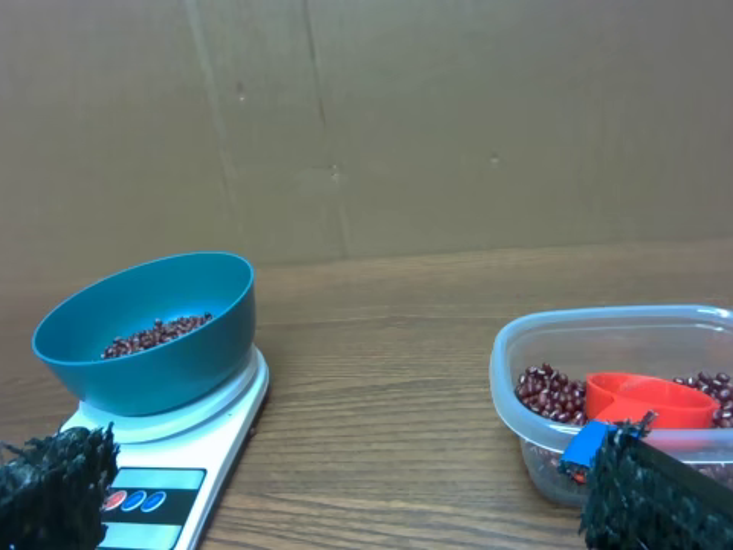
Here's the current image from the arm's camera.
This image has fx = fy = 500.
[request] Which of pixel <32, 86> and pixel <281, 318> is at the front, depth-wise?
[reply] pixel <281, 318>
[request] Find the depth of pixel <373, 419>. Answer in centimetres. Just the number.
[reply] 37.4
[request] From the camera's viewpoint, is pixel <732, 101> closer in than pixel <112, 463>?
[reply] no
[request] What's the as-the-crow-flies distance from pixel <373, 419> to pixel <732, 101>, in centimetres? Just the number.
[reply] 47.8
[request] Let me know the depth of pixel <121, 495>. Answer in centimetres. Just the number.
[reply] 31.5
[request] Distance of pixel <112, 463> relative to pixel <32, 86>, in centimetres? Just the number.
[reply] 71.6
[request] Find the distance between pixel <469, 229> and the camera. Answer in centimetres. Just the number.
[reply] 60.9
